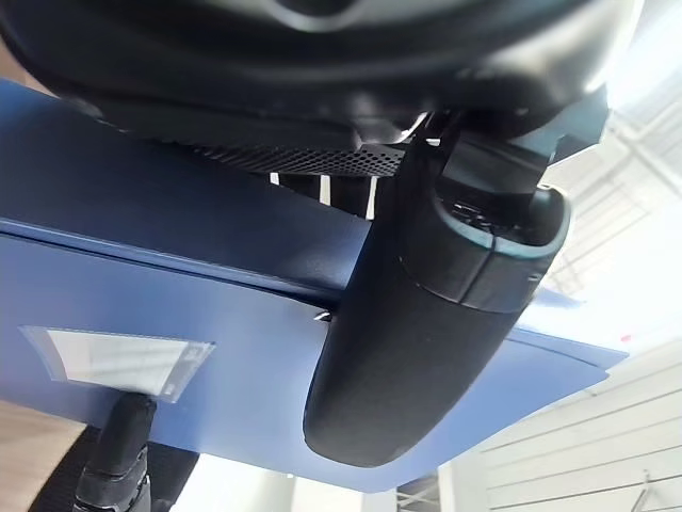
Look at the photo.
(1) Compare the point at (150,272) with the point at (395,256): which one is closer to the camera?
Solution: point at (395,256)
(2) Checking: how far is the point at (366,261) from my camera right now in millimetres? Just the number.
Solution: 60
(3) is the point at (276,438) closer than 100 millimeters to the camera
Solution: no
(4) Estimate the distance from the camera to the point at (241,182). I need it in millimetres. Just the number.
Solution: 102
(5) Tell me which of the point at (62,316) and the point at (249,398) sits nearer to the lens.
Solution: point at (62,316)
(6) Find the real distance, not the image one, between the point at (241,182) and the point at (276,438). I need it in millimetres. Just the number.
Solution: 147
